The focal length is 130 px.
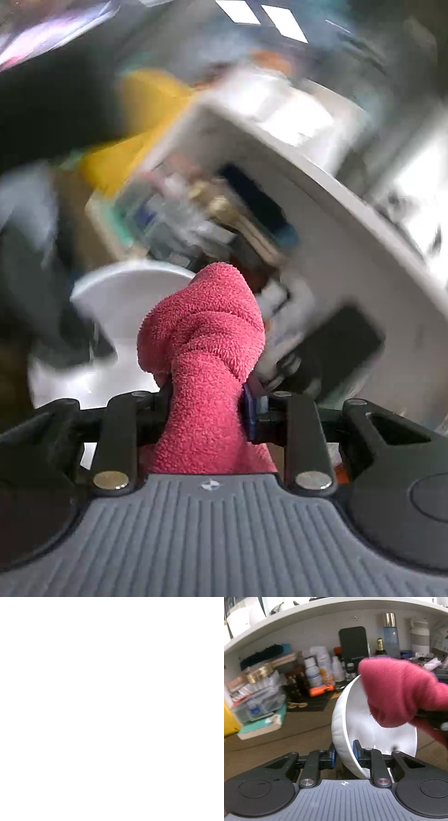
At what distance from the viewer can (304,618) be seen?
31.2 centimetres

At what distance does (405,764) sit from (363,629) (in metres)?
0.299

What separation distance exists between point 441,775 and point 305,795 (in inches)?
2.93

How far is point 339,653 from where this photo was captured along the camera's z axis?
0.388 meters

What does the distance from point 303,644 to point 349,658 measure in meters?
0.185

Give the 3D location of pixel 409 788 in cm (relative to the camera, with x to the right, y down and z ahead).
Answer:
(3.5, 3.9, 4.6)

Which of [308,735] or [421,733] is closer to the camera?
[421,733]

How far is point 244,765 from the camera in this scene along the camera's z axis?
20.7 centimetres

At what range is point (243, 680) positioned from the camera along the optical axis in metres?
0.267

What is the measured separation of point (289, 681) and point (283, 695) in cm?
3.9

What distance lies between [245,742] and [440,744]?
422 millimetres

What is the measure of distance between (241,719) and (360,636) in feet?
1.256

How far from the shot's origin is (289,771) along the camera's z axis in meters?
0.071

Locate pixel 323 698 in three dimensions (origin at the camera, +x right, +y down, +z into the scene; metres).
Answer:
(-0.032, -0.027, 0.328)

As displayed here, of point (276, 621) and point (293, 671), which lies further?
point (293, 671)

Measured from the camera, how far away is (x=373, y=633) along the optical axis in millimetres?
385

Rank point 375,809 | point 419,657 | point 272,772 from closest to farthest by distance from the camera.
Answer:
point 375,809 < point 272,772 < point 419,657

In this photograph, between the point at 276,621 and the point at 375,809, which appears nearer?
the point at 375,809

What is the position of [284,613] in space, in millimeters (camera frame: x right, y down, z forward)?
(-104, -188, 188)

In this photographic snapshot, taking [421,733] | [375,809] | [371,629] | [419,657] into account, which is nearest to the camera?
[375,809]

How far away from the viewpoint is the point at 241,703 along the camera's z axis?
0.267 m

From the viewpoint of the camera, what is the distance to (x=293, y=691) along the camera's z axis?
32.3 cm

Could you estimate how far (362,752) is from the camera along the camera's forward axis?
4.02 inches
